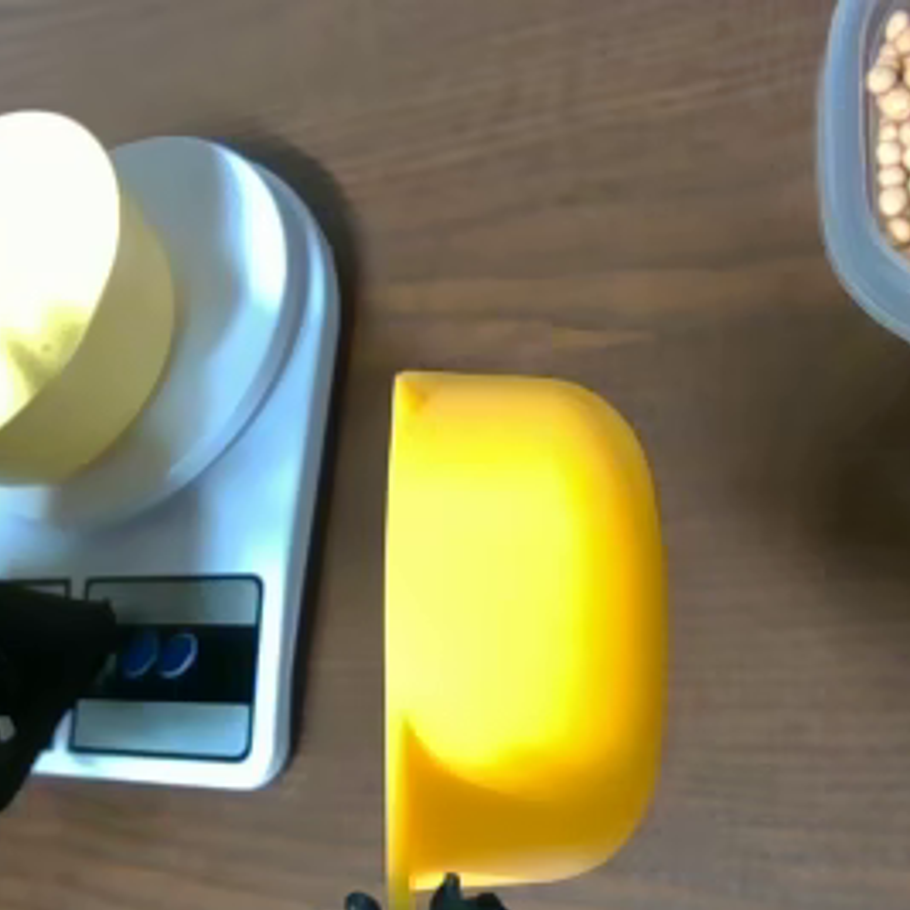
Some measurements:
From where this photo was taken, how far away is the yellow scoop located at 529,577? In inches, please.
Looks like 3.9 in.
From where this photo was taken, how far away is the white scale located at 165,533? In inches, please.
Looks like 13.7 in.
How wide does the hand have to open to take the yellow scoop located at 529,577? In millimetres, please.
I'd say 26 mm.
